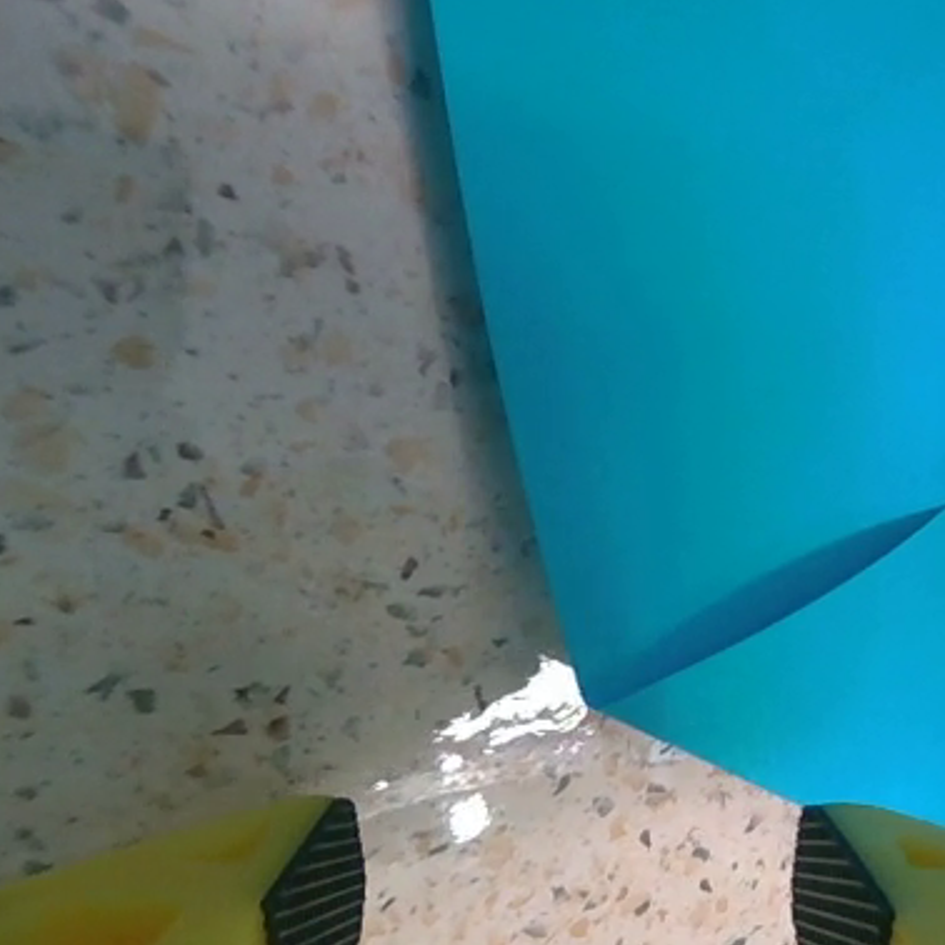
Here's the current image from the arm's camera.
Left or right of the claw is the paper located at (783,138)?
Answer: right
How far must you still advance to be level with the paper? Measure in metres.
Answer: 0.048m
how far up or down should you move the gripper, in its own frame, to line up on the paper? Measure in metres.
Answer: 0.058m up
